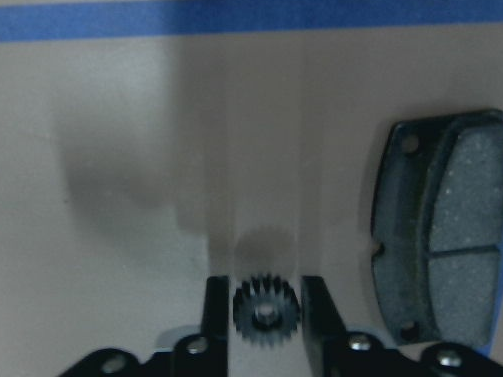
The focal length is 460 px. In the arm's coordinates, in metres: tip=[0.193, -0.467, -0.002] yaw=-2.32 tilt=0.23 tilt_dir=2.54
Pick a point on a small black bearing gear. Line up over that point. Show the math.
Small black bearing gear: at (264, 302)
Where the gripper would land: (264, 305)
Error right in the picture ~ -0.001 m
Error up in the picture ~ 0.009 m
Picture right, in the arm's axes = (cos(yaw), sin(yaw)) = (cos(-2.32), sin(-2.32)) = (-0.681, -0.732)
Picture up, in the arm's axes = (-sin(yaw), cos(yaw)) = (0.732, -0.681)
Move = error right * picture right + error up * picture up = -0.001 * (-0.681, -0.732) + 0.009 * (0.732, -0.681) = (0.007, -0.005) m
Goal = tip + move = (0.193, -0.467) + (0.007, -0.005) = (0.200, -0.472) m
Length of the move = sqrt(0.007**2 + (-0.005)**2) = 0.009 m
Lined up before the move (within 0.02 m)? 0.009 < 0.02, so yes
